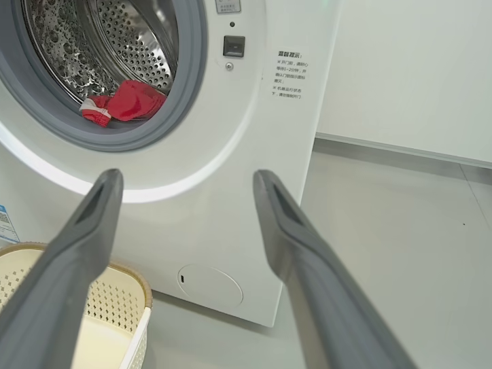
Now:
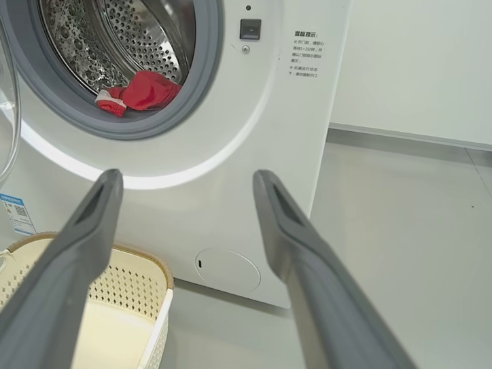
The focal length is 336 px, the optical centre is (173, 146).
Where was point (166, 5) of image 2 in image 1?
[158, 12]
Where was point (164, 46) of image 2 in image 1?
[156, 52]
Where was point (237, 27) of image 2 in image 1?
[221, 43]
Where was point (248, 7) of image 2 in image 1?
[232, 23]
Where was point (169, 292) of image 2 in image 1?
[147, 309]
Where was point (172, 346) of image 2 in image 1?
[150, 362]
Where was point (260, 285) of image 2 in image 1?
[243, 302]
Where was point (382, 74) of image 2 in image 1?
[377, 86]
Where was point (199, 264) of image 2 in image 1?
[181, 279]
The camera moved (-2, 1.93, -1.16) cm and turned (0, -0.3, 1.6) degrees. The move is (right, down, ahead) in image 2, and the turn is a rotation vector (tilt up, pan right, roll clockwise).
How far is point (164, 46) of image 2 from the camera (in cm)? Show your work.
Same point in image 1: (156, 52)
Lens distortion: small
Corrected for the turn = (156, 52) rotated by (0, 0.3, -1.6) degrees = (155, 53)
Disparity in x = 155 - 164 = -9 px, too small to triangulate
Depth ≈ 76.8 cm
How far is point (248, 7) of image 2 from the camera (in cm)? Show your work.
Same point in image 1: (232, 23)
Lens distortion: small
Corrected for the turn = (232, 23) rotated by (0, 0.3, -1.6) degrees = (230, 21)
Disparity in x = 230 - 248 = -18 px
Pixels from centre = 230 - 173 = 57 px
Depth = (focal length * move right - pixels from centre * move ahead) / disparity = (336 * (-2) - 57 * (-1.16)) / (-18) = (-672 - (-66.12)) / (-18) = -605.88 / (-18) = 33.7 cm
